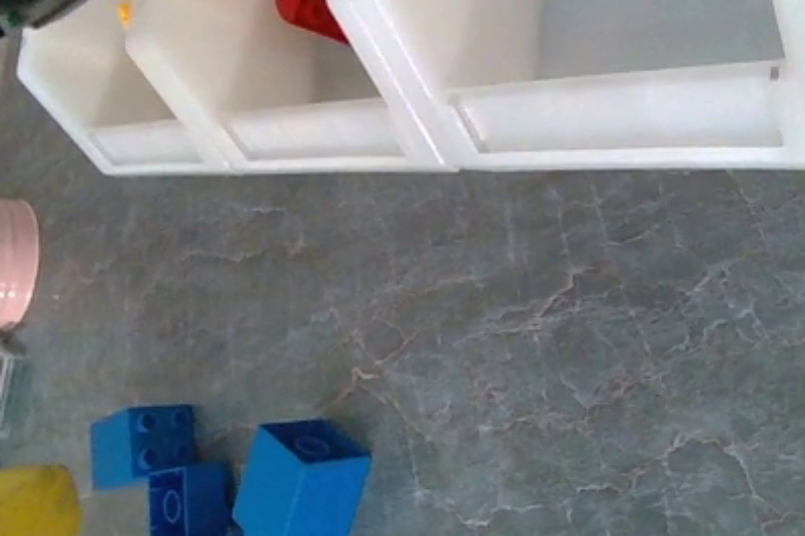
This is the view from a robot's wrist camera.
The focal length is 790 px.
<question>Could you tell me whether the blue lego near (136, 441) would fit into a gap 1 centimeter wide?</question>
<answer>No</answer>
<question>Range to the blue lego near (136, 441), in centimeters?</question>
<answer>I'd say 35.4 centimeters.</answer>
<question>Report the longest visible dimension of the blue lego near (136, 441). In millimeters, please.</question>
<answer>Roughly 48 millimeters.</answer>
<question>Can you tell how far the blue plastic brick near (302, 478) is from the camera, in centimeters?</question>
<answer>Approximately 27.5 centimeters.</answer>
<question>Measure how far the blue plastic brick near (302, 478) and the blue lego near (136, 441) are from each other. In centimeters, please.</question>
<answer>They're about 12.1 centimeters apart.</answer>
